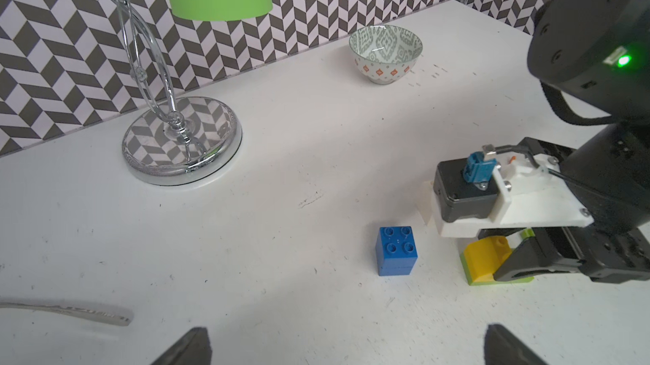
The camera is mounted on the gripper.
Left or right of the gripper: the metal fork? Left
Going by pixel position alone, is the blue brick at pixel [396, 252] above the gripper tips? Yes
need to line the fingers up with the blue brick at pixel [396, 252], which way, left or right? Right
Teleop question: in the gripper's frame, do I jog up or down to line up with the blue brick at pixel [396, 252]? Down
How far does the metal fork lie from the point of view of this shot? Approximately 24.7 cm
